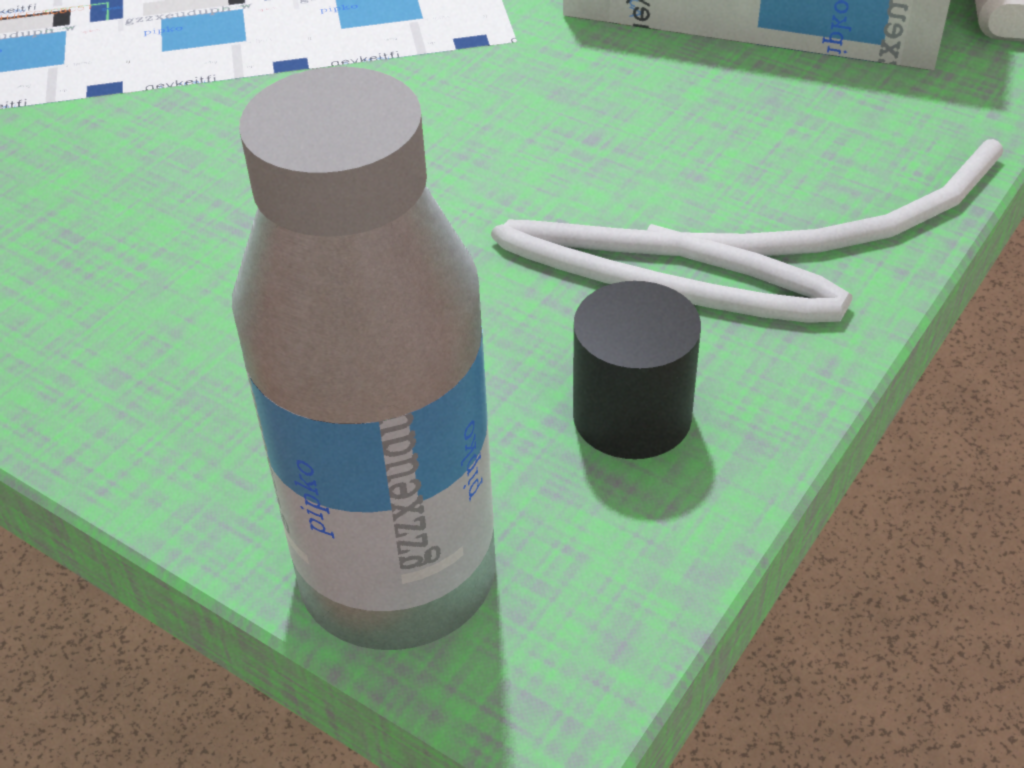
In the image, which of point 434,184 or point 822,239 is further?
point 434,184

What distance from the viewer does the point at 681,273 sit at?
37.9cm

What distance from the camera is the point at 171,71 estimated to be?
458 mm

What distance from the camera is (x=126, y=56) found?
465mm

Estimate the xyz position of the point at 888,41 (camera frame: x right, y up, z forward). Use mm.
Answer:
(123, 112, 443)

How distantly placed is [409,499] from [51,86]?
265 millimetres

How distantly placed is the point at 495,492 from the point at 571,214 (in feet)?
0.353

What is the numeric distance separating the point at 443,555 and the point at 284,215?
0.288 feet

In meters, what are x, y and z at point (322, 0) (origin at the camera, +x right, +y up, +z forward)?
(-0.068, 0.138, 0.487)

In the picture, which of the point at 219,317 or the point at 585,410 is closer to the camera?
the point at 585,410

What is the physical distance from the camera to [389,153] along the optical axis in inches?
8.48

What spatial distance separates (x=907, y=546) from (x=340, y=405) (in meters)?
0.965

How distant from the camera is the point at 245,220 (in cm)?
40.1

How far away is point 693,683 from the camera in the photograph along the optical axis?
29.2 centimetres

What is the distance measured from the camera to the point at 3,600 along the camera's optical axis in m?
1.112

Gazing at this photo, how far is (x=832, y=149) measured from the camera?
0.418 metres

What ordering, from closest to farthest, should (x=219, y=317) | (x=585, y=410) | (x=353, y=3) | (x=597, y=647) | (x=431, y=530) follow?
1. (x=431, y=530)
2. (x=597, y=647)
3. (x=585, y=410)
4. (x=219, y=317)
5. (x=353, y=3)

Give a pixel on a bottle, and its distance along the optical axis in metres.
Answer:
[365,360], 0.233 metres
